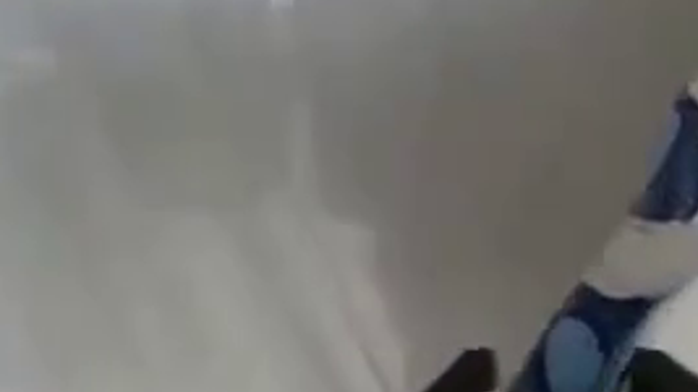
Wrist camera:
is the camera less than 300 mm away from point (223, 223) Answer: Yep
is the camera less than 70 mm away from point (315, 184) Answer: Nope
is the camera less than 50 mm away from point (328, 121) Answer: Nope
